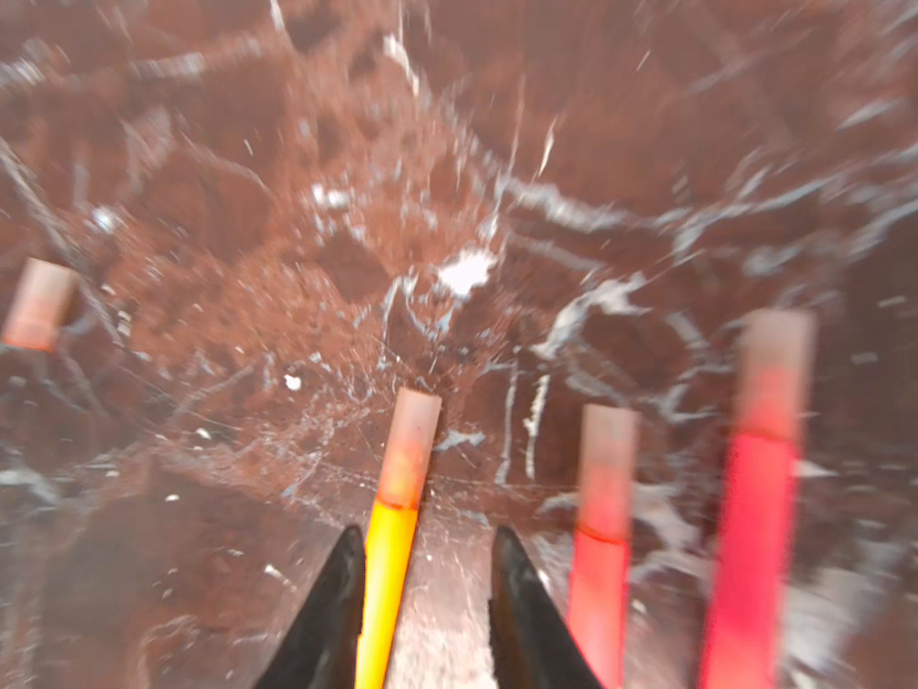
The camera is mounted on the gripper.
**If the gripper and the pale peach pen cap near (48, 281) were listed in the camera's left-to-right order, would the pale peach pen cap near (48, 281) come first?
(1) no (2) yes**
2

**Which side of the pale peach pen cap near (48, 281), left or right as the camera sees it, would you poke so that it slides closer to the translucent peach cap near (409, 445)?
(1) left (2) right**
1

